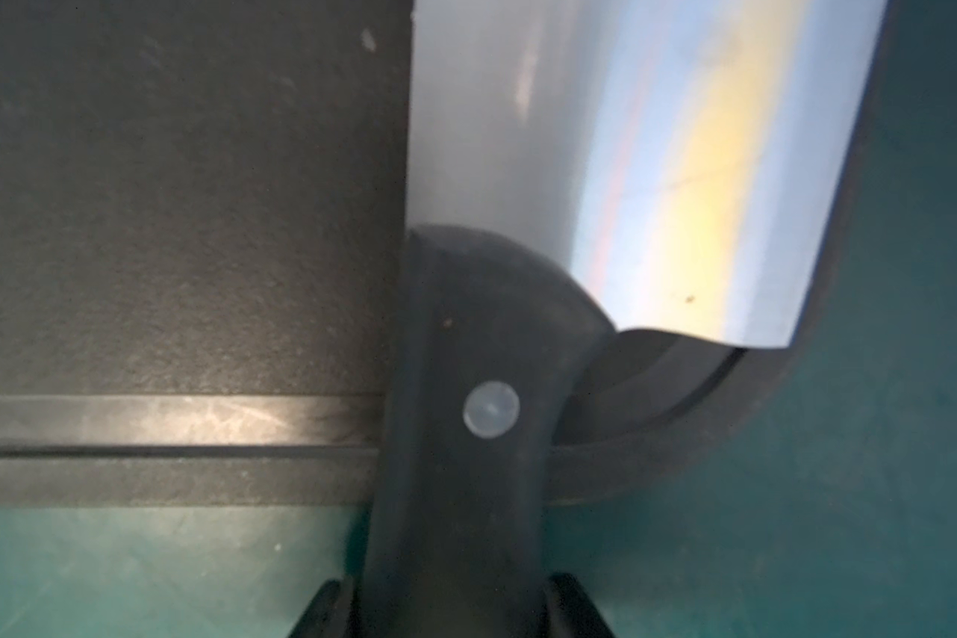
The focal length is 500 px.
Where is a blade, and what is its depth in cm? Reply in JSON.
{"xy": [684, 185], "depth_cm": 7.2}
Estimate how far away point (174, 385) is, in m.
0.086
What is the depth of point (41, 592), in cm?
9.7
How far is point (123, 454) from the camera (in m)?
0.089
